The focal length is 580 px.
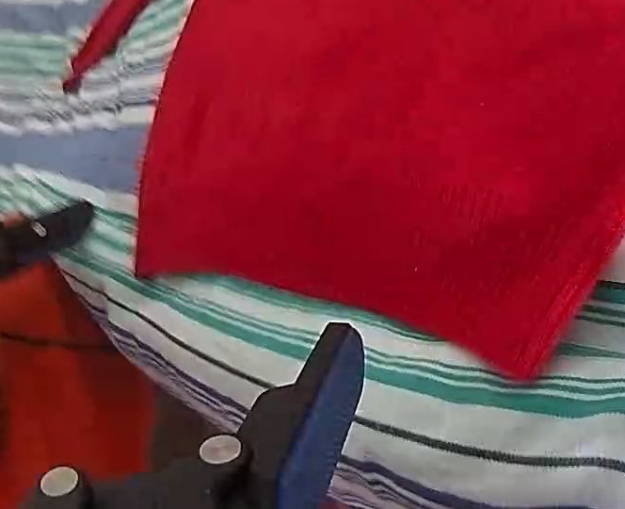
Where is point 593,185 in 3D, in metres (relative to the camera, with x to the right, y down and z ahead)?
(0.071, -0.017, 0.134)

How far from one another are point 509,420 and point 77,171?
1.477ft

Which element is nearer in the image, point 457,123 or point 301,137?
point 457,123

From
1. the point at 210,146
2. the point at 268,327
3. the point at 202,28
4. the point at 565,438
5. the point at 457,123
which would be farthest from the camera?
the point at 202,28

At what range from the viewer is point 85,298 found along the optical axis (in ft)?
1.313

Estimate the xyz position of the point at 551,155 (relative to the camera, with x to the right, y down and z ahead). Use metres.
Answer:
(0.065, -0.027, 0.147)

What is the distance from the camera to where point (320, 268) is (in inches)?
8.27

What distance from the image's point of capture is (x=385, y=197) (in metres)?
0.191

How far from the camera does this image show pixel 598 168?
5.29 inches

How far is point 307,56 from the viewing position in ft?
0.826

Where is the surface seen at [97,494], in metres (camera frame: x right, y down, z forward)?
(-0.036, 0.037, 0.081)

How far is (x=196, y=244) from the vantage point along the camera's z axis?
0.284 metres

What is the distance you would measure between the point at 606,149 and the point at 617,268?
0.106ft

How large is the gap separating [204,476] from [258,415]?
1.7 centimetres

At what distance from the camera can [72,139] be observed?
53.4cm

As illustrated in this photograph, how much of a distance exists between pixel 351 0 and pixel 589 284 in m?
0.172

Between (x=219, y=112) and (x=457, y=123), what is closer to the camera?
(x=457, y=123)

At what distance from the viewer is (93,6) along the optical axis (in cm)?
66.9

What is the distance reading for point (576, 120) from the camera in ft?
0.469

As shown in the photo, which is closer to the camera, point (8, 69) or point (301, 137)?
point (301, 137)

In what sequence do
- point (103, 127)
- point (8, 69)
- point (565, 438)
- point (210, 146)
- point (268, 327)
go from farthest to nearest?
point (8, 69) > point (103, 127) > point (210, 146) > point (268, 327) > point (565, 438)

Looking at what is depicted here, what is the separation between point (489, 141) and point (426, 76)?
41 mm

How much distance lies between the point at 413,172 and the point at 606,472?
0.363ft
